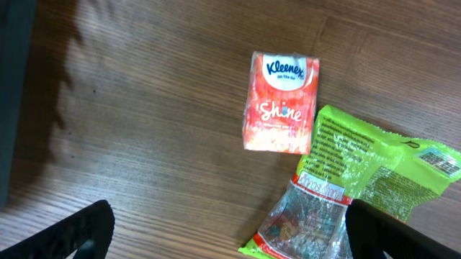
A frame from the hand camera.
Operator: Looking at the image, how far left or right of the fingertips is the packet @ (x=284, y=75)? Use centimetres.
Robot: right: 3.9 cm
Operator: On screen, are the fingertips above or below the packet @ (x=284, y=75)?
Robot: below
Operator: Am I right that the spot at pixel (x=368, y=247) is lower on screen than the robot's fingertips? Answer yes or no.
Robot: yes
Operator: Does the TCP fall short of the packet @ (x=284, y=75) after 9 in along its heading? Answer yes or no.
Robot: no
